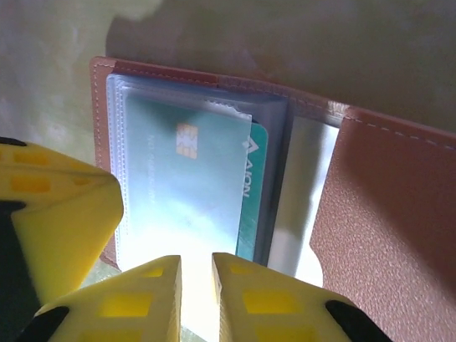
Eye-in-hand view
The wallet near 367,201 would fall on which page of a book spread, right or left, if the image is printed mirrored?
left
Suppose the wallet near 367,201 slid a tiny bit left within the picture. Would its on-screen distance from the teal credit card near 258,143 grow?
no
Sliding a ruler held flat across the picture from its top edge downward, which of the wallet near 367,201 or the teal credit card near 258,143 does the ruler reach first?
the teal credit card
